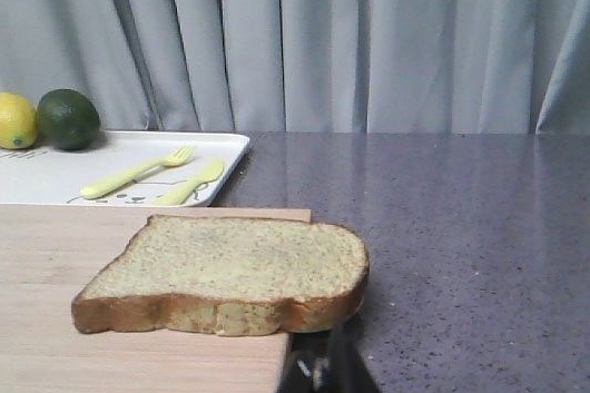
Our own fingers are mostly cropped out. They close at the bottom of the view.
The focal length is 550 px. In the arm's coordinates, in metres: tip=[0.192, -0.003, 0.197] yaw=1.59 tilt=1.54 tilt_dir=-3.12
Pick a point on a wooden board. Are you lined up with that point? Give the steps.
Wooden board: at (48, 387)
Where the gripper would land, going straight down: below the image
Gap right in the image ~ -0.118 m
Gap up in the image ~ 0.094 m
Image right, in the arm's axes = (cos(yaw), sin(yaw)) = (cos(1.59), sin(1.59)) = (-0.019, 1.000)
Image up, in the arm's axes = (-sin(yaw), cos(yaw)) = (-1.000, -0.019)
Move = gap right * image right + gap up * image up = -0.118 * (-0.019, 1.000) + 0.094 * (-1.000, -0.019) = (-0.092, -0.120) m
New position = tip + move = (0.192, -0.003) + (-0.092, -0.120) = (0.100, -0.123) m
Length of the move = sqrt((-0.092)**2 + (-0.120)**2) = 0.151 m
Lined up (within 0.02 m)? 0.151 >= 0.02, so no
